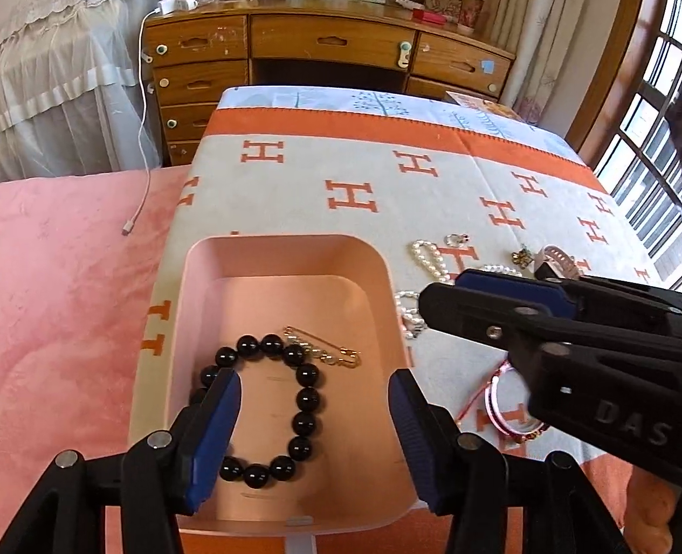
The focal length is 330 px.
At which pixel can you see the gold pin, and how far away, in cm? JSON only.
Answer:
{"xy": [322, 348], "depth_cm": 21.9}

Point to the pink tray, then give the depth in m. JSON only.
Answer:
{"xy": [395, 305], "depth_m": 0.194}

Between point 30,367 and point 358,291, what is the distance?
16.84 inches

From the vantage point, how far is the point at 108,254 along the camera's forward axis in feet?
1.277

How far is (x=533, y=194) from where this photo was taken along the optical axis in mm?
381

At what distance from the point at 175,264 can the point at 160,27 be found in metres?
0.975

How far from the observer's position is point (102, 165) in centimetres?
97.3

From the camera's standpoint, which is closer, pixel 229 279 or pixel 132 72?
pixel 229 279

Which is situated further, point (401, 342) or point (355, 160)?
point (355, 160)

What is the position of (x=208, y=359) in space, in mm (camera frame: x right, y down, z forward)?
(-86, 54, 201)

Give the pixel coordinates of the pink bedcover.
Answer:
[16,332]

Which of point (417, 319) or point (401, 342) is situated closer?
point (401, 342)

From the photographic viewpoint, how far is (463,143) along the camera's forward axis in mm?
423

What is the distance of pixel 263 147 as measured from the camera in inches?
13.86

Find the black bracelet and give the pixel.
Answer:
(269, 408)

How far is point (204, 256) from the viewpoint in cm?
21.0

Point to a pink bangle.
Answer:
(500, 408)

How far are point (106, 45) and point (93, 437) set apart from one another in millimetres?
1103

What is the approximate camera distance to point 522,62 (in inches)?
31.75

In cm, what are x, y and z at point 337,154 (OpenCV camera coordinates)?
(-0.2, -13.9, 36.0)

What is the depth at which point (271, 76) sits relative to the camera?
3.081 feet

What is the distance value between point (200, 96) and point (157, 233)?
782 millimetres
